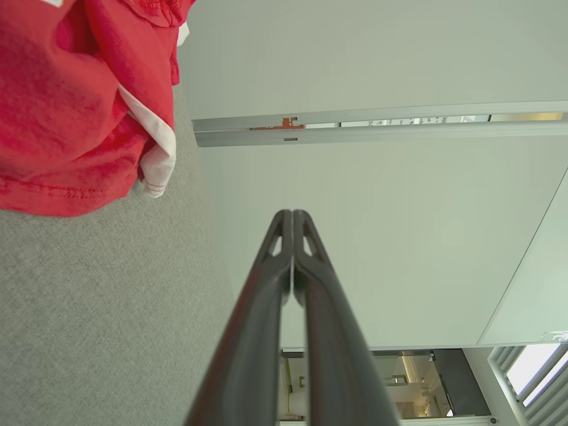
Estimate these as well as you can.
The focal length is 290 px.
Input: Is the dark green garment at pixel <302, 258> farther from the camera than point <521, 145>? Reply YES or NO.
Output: The camera can't see the dark green garment from here.
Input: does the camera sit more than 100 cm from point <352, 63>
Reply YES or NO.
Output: NO
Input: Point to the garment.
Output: <22, 101>
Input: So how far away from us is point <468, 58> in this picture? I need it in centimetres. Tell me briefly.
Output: It's 60.3 cm away.
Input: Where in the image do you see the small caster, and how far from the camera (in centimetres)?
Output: There isn't a small caster in this view.
